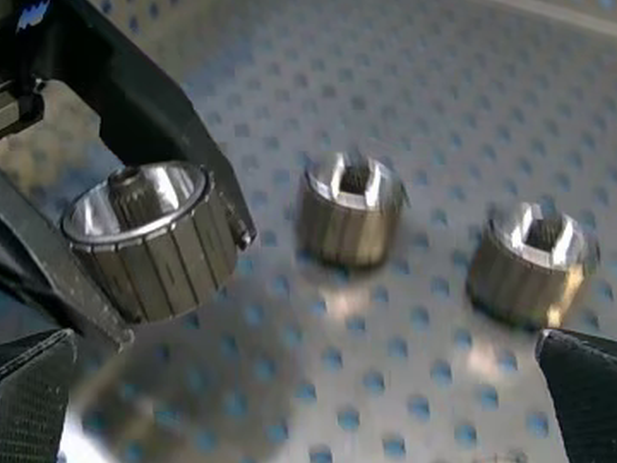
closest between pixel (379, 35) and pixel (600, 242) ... pixel (600, 242)
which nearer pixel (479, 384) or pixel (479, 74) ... pixel (479, 384)
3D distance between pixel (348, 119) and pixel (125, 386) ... 15.7 cm
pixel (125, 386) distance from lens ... 19.9 cm
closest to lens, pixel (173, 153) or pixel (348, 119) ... pixel (173, 153)
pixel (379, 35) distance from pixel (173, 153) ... 20.4 cm
